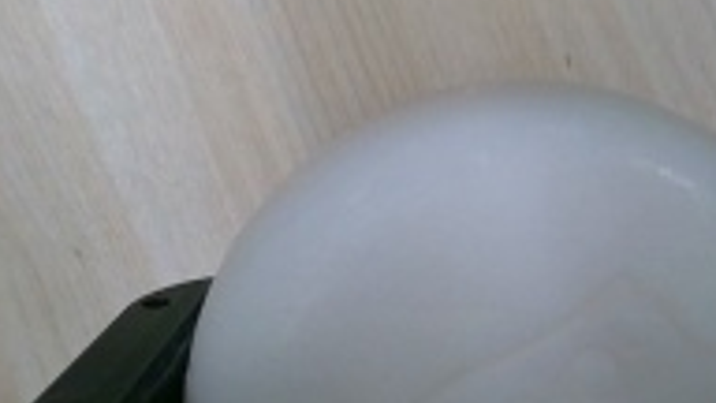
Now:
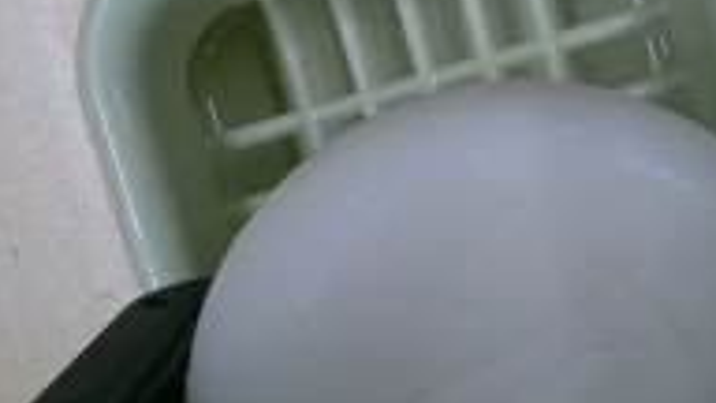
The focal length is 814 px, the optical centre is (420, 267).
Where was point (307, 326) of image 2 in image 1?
moved
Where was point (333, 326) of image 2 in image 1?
moved
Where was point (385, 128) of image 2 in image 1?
moved
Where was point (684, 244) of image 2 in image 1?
moved
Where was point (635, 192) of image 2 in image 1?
moved
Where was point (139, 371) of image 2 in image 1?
on the gripper
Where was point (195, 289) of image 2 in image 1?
on the gripper
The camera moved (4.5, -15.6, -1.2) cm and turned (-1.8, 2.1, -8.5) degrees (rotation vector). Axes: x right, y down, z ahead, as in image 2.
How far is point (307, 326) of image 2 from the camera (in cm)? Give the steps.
Match in image 1: it moved, so can't triangulate
Estimated depth ≈ 6.7 cm
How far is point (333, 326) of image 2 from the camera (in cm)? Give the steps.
Match in image 1: it moved, so can't triangulate
Estimated depth ≈ 6.7 cm
